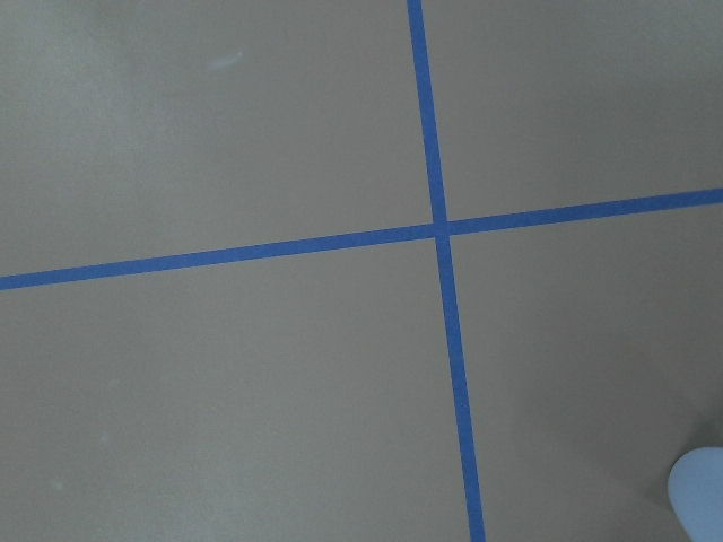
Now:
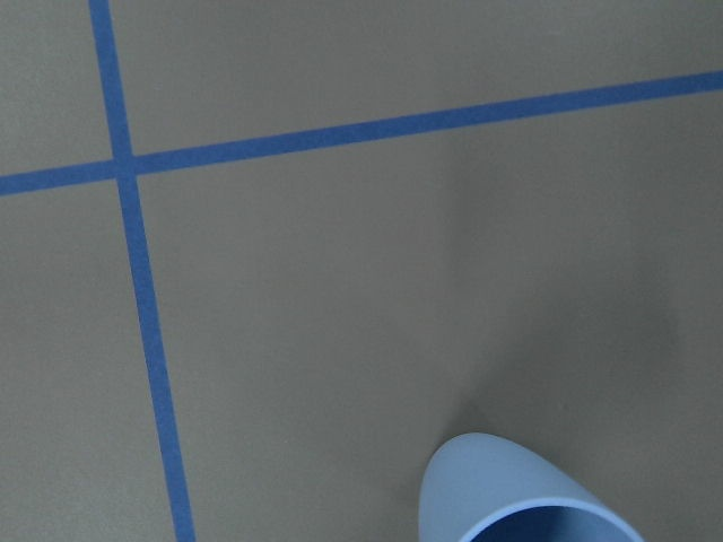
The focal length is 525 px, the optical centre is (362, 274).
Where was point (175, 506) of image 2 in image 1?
[468, 486]
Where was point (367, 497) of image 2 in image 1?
[620, 491]
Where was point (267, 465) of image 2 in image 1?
[540, 460]
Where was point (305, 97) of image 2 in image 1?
[581, 180]
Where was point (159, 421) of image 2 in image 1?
[459, 420]
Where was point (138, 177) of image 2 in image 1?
[451, 237]
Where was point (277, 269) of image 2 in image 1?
[554, 309]
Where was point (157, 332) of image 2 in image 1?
[460, 353]
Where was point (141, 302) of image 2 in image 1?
[449, 329]
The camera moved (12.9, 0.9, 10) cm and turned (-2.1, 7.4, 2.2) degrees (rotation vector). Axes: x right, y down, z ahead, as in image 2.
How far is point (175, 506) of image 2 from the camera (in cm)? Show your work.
Match in image 1: (468, 486)
Lens distortion: small
Corrected for the turn = (468, 486) rotated by (2.1, -7.4, -2.2) degrees = (405, 458)
Disparity in x = 405 − 175 = 230 px
Pixels from centre = 405 − 362 = 43 px
Depth = (focal length × move right − pixels from centre × move ahead) / disparity = (525 × 12.9 − 43 × 10) / 230 = (6772.5 − 430) / 230 = 6342.5 / 230 = 27.6 cm
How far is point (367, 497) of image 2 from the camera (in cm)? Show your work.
Match in image 1: (620, 491)
Lens distortion: small
Corrected for the turn = (620, 491) rotated by (2.1, -7.4, -2.2) degrees = (545, 450)
Disparity in x = 545 − 367 = 178 px
Pixels from centre = 545 − 362 = 183 px
Depth = (focal length × move right − pixels from centre × move ahead) / disparity = (525 × 12.9 − 183 × 10) / 178 = (6772.5 − 1830) / 178 = 4942.5 / 178 = 27.8 cm
